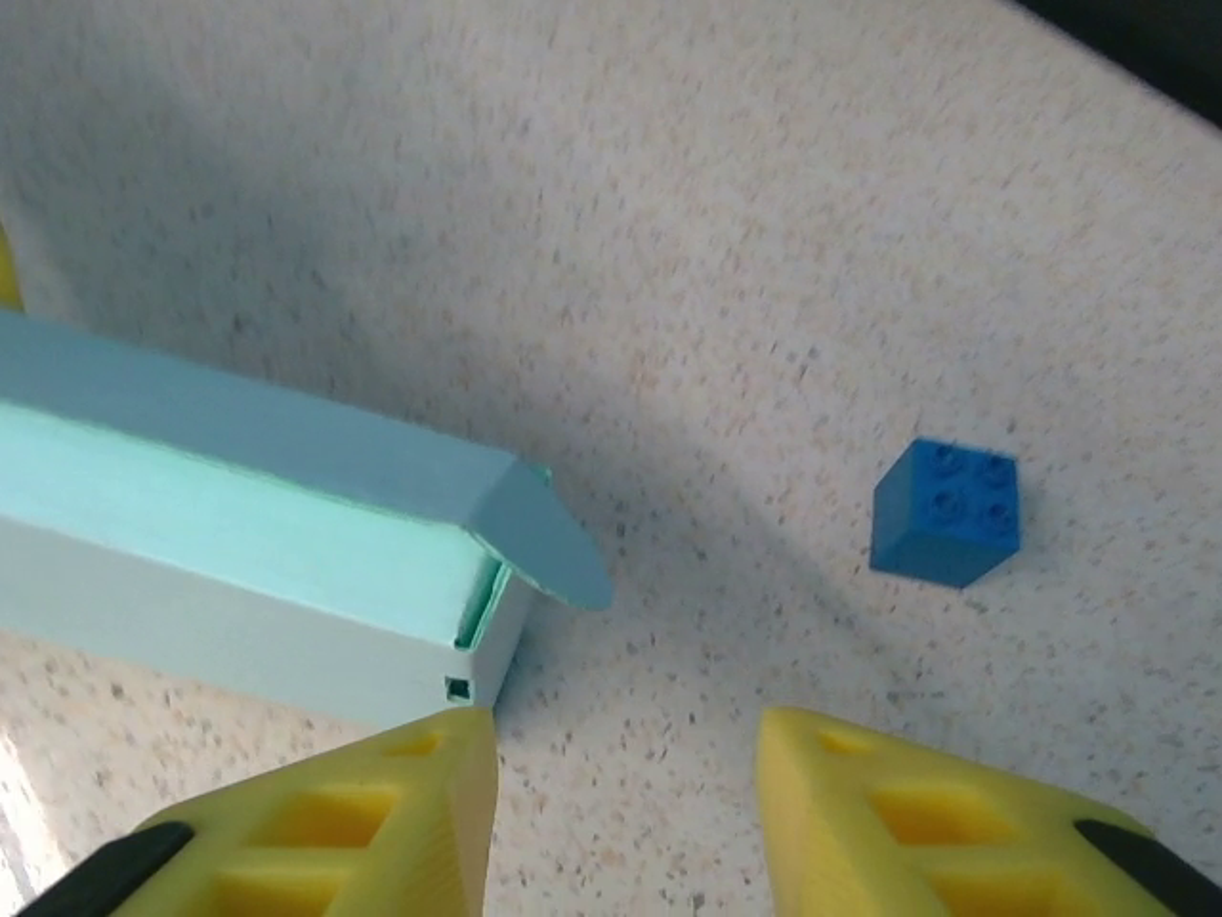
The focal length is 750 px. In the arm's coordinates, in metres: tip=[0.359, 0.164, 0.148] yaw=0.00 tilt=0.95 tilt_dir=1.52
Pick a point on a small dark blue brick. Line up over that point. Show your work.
Small dark blue brick: pixel (946, 511)
Spot straight below the gripper: (593, 813)
Offset right in the picture ≈ 0.101 m
Offset up in the picture ≈ 0.077 m
Picture right, in the arm's axes = (cos(yaw), sin(yaw)) = (cos(0.00), sin(0.00)) = (1.000, 0.000)
Picture up, in the arm's axes = (-sin(yaw), cos(yaw)) = (0.000, 1.000)
Move = offset right · picture right + offset up · picture up = 0.101 · (1.000, 0.000) + 0.077 · (0.000, 1.000) = (0.101, 0.077) m
Target = tip + move = (0.359, 0.164) + (0.101, 0.077) = (0.460, 0.241) m
Length of the move = √(0.101² + 0.077²) = 0.127 m
Lined up before the move (within 0.02 m)? 0.127 ≥ 0.02, so no
